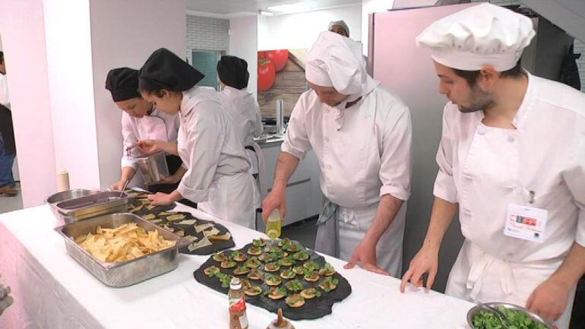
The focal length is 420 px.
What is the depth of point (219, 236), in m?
1.803
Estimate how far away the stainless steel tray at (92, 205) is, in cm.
196.8
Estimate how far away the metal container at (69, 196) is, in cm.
224.0
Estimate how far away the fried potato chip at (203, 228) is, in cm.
191.8
